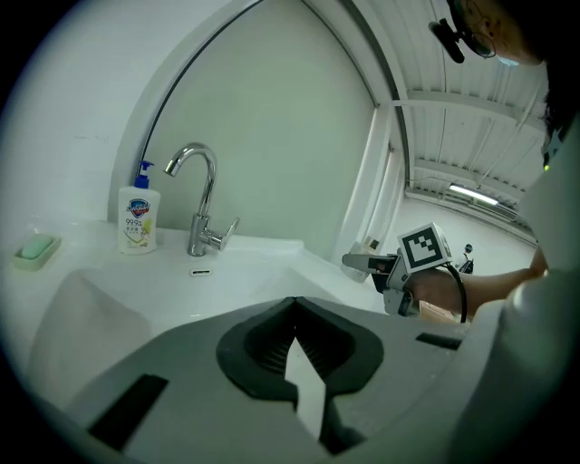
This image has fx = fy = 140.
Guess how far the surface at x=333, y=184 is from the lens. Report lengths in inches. roughly 40.2 in
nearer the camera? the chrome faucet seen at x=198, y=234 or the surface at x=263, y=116 the chrome faucet seen at x=198, y=234
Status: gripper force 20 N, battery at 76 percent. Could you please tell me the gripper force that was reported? 20 N
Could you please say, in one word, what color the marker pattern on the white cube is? Black
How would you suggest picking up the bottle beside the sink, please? Grip its body, avoiding the pump.
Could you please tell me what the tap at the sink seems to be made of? It seems to be made of shiny, chrome-plated metal.
